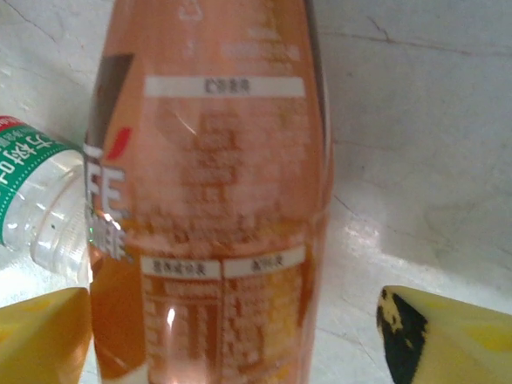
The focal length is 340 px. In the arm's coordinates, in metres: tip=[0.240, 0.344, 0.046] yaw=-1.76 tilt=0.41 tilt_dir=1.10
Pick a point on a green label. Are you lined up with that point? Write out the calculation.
Green label: at (16, 184)
Going straight down, the gripper lands at: (234, 305)
Gap right in the picture ~ -0.072 m
Gap up in the picture ~ 0.027 m
Picture right, in the arm's axes = (cos(yaw), sin(yaw)) = (cos(-1.76), sin(-1.76)) = (-0.188, -0.982)
Picture up, in the arm's axes = (-sin(yaw), cos(yaw)) = (0.982, -0.188)
Move = gap right * picture right + gap up * picture up = -0.072 * (-0.188, -0.982) + 0.027 * (0.982, -0.188) = (0.040, 0.066) m
New position = tip + move = (0.240, 0.344) + (0.040, 0.066) = (0.280, 0.410) m
Length of the move = sqrt(0.040**2 + 0.066**2) = 0.077 m
Lined up (within 0.02 m)? 0.077 >= 0.02, so no
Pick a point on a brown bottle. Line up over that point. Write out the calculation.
Brown bottle: at (215, 184)
Going straight down, the gripper lands at: (234, 305)
Gap right in the picture ~ 0.005 m, ignoring height (the point only appears left of the landing spot because of the viewpoint)
Gap up in the picture ~ 0.043 m
Picture right, in the arm's axes = (cos(yaw), sin(yaw)) = (cos(-1.76), sin(-1.76)) = (-0.188, -0.982)
Picture up, in the arm's axes = (-sin(yaw), cos(yaw)) = (0.982, -0.188)
Move = gap right * picture right + gap up * picture up = 0.005 * (-0.188, -0.982) + 0.043 * (0.982, -0.188) = (0.041, -0.013) m
New position = tip + move = (0.240, 0.344) + (0.041, -0.013) = (0.281, 0.331) m
Length of the move = sqrt(0.041**2 + (-0.013)**2) = 0.043 m
Already lined up (within 0.02 m)? 0.043 >= 0.02, so no
